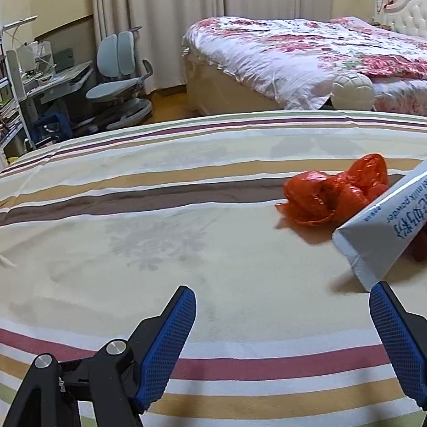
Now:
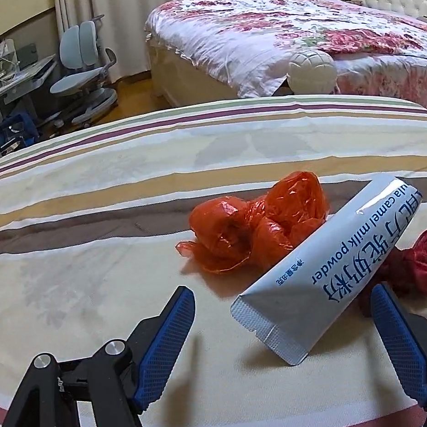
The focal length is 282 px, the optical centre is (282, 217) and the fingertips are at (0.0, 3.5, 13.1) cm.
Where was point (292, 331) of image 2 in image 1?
[370, 263]
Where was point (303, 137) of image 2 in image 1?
[357, 142]
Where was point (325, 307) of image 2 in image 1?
[394, 243]
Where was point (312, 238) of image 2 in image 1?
[384, 194]
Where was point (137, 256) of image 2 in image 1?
[233, 216]
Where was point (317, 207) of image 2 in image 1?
[384, 178]
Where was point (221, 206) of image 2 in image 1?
[314, 175]
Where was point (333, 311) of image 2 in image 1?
[398, 249]
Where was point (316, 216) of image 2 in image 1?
[384, 183]
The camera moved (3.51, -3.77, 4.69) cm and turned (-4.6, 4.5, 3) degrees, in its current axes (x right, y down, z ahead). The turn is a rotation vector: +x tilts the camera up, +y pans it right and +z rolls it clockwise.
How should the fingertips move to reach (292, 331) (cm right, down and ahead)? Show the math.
Match in image 1: (370, 263)
Lens distortion: small
Without the rotation = (370, 263) rotated by (4.6, -4.5, -3) degrees = (347, 235)
Disparity in y = 235 - 331 = -96 px
Pixels from centre = 235 - 217 = 18 px
Depth = (focal length * move down - pixels from centre * move ahead) / disparity = (282 * (-3.77) - 18 * 4.69) / (-96) = (-1063.14 - 84.42) / (-96) = -1147.56 / (-96) = 12.0 cm
Right of the camera ~ 0.5 cm
Down from the camera ~ 5.1 cm
Offset = (right, down, depth) - fingertips = (0.5, 5.1, 12.0) - (0.0, 3.5, 13.1) = (0.5, 1.6, -1.1) cm
Is that point where the fingertips would close? maybe
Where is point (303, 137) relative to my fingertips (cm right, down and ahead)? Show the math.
Match in image 1: (357, 142)
Lens distortion: too large to triangulate
Depth ~ 24.2 cm
Right of the camera ~ 1.9 cm
Down from the camera ~ -7.1 cm
Offset = (right, down, depth) - fingertips = (1.9, -7.1, 24.2) - (0.0, 3.5, 13.1) = (1.9, -10.6, 11.1) cm
Is that point where the fingertips would close? no
